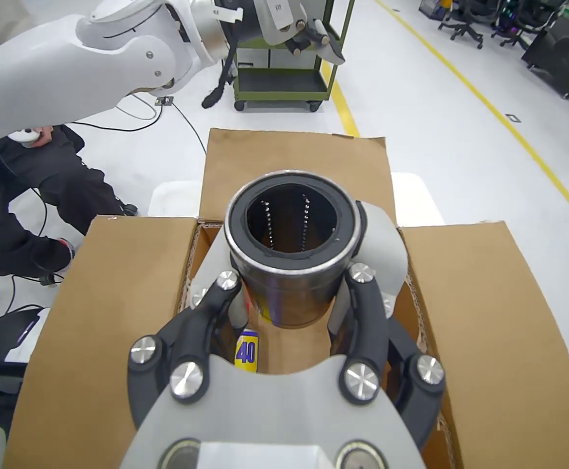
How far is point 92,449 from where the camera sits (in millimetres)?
160

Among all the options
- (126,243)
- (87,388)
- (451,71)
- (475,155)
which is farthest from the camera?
(451,71)

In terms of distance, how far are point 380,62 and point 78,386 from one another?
9.739 feet

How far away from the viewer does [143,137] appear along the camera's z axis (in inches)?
55.69

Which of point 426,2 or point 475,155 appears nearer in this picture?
point 475,155

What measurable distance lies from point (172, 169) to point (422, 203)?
1.287 meters

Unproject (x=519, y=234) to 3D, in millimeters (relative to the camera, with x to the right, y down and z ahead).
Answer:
(1329, 3, 1234)

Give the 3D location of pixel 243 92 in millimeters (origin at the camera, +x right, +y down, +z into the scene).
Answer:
(-282, -940, 1482)

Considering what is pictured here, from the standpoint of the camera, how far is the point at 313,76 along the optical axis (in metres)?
1.615

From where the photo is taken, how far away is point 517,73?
8.068 ft

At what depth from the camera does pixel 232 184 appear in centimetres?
27.5

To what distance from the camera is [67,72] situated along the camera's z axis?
20.0cm

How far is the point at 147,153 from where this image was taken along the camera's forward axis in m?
1.345

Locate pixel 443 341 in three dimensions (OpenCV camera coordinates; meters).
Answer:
(0.143, 0.097, 0.207)

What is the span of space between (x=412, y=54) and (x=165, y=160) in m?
2.868

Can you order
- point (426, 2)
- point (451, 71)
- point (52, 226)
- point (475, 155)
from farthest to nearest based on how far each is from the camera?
point (426, 2) → point (451, 71) → point (475, 155) → point (52, 226)

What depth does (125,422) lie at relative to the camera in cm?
17.1

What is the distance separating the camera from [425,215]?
476 mm

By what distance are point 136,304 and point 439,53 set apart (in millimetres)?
3745

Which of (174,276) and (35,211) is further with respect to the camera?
(35,211)

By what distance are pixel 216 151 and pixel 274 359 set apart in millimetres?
296

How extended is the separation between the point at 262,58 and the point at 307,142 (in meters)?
1.693
